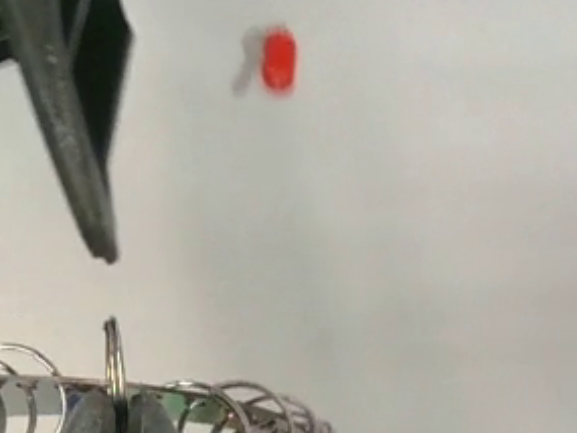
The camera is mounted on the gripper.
Given the spot at 33,328 and the spot at 138,431, return the one farther from the camera. the spot at 33,328
How far away does the spot at 452,399 sit from the point where this was shot? No need to be exact. 0.54 metres
How far is the spot at 545,67 from the spot at 507,134? No need to be exact. 0.07 metres
How far does the spot at 507,134 lie from the point of view of this shot? No need to be exact. 0.64 metres
What's the distance from my viewpoint to the spot at 448,219? No need to be exact. 0.60 metres
